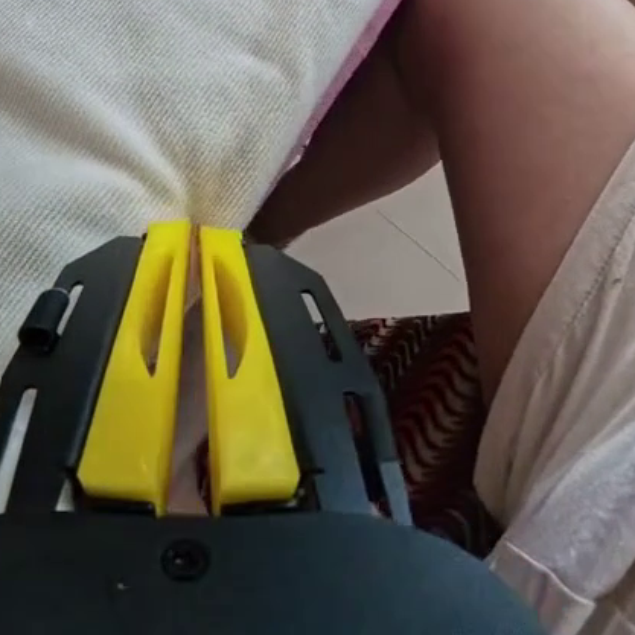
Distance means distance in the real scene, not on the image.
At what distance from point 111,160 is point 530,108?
0.260m

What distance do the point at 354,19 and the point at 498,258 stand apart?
0.181 m

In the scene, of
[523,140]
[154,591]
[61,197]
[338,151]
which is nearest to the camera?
[154,591]

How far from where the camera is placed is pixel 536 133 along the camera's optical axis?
248 millimetres

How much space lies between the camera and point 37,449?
0.197ft

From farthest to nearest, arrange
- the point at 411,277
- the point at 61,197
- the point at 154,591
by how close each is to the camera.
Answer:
the point at 411,277, the point at 61,197, the point at 154,591

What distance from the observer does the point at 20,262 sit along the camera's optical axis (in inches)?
5.36

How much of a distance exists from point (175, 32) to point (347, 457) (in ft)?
0.650

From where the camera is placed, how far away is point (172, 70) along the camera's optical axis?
16.6 centimetres

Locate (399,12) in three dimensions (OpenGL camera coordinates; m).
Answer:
(0.095, 0.279, -0.342)

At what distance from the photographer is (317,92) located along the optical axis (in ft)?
0.679

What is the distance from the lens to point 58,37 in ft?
0.473

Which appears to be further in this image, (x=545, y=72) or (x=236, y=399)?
(x=545, y=72)

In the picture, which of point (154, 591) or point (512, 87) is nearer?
point (154, 591)

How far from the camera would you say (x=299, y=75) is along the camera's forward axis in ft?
0.640

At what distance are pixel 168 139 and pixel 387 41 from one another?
313 mm

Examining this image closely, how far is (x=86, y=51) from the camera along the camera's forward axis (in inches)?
5.91

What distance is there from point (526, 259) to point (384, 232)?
2.458 feet

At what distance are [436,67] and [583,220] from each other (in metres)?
0.186

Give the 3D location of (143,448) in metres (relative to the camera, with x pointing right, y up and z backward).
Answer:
(-0.028, -0.023, -0.067)

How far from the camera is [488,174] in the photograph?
0.945ft

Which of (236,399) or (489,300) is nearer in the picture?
(236,399)

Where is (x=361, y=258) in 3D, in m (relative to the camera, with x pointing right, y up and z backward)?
(0.101, 0.129, -0.966)
